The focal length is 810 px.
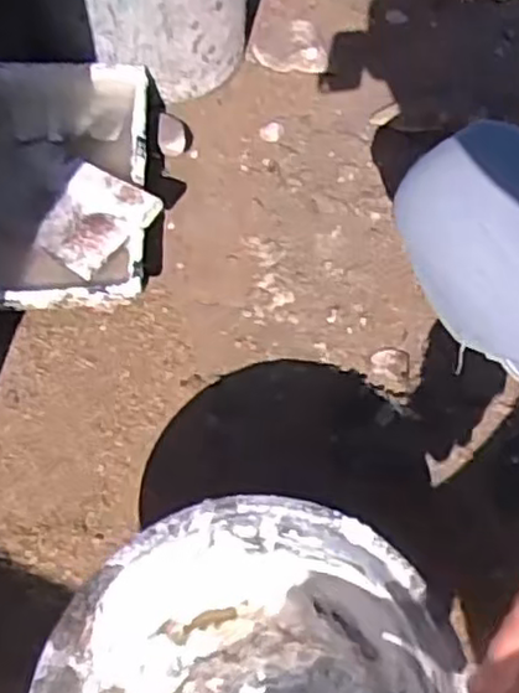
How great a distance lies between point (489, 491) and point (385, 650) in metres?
0.195

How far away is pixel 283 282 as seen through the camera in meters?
0.877

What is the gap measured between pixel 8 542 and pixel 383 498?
0.327m

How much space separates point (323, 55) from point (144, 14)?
0.254 meters

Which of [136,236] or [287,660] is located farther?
[136,236]

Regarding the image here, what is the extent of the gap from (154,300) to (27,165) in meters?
0.211

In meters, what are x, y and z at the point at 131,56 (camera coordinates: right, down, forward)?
(-0.149, -0.343, 0.960)

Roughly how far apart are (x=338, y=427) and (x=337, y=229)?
250mm

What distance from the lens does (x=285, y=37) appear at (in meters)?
1.081

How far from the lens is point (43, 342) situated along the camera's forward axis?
83.7cm

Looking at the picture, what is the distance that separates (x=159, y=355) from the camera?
2.720ft

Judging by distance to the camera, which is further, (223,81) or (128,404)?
(223,81)

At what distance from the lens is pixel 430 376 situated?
2.635 ft

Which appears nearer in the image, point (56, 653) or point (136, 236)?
point (56, 653)

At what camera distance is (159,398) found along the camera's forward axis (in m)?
0.800

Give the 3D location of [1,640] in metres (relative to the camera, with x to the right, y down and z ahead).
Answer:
(-0.210, 0.240, 0.702)

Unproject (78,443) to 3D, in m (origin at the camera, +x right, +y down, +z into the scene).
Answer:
(-0.166, 0.088, 0.777)

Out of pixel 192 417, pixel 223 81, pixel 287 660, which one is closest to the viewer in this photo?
pixel 287 660

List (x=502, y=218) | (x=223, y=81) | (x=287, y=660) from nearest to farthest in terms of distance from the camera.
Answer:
(x=502, y=218) → (x=287, y=660) → (x=223, y=81)

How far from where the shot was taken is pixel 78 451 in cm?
77.2

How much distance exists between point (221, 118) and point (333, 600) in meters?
0.638

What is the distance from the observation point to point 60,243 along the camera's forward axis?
84.4 centimetres

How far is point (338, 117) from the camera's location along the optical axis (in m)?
1.030
